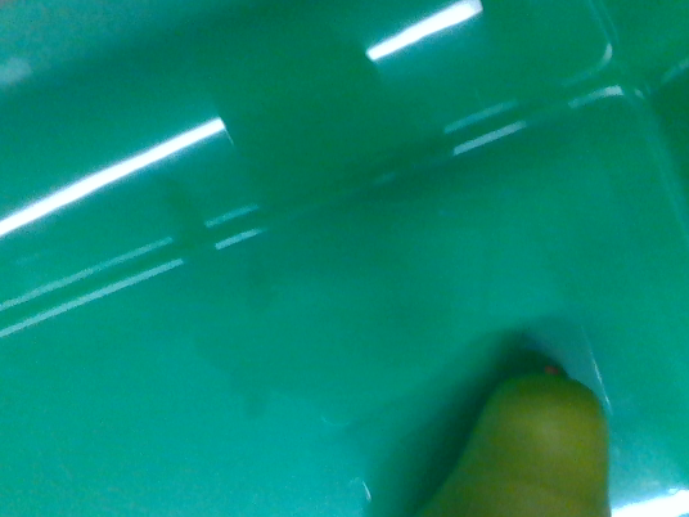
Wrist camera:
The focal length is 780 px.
Q1. Depth reading at point [316, 304] in centimeters?
A1. The depth is 22.0 cm.

Q2. Checking: how far is point [441, 109] from point [316, 304] in centimeters?
A2. Around 6.4 cm.

Q3. What's the depth of point [441, 109] in this frame in centimeters?
A3. It's roughly 21.4 cm from the lens.

Q4. Could you tell me how far apart point [22, 310] and point [373, 226] really are in centimeters?
A4. It comes to 9.9 cm.

Q5. Range to point [373, 226] in centimeters?
A5. I'd say 21.9 cm.

Q6. What is the depth value of point [81, 179] in centimeters?
A6. 21.8 cm, roughly.

Q7. Where along the depth axis is point [95, 246], counting from the camera in centimeters?
A7. About 21.7 cm.

Q8. Report the depth value at point [282, 221]. Answer in centimeters.
A8. It's about 21.9 cm away.

